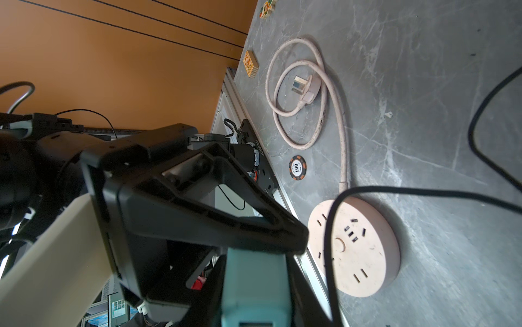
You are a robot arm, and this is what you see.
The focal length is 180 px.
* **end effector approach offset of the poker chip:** 215 mm
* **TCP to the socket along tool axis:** 70 mm
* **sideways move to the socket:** right: 115 mm
